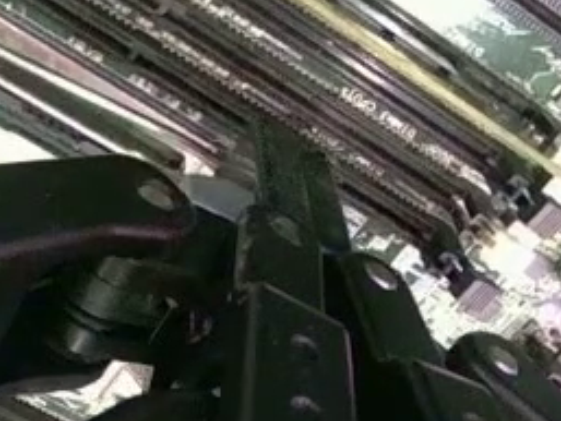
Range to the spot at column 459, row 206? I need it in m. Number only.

0.178

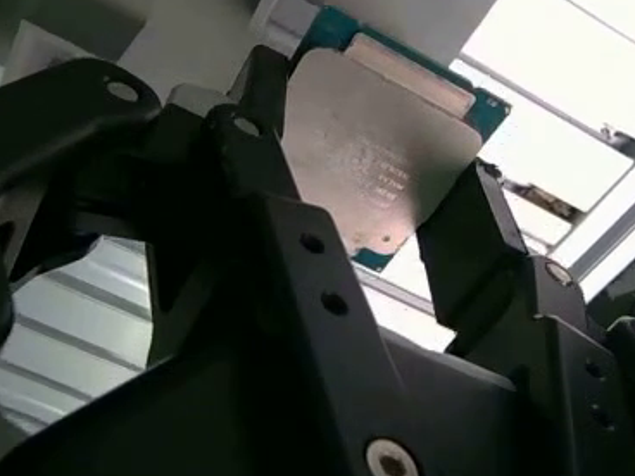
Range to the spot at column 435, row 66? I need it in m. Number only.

0.134

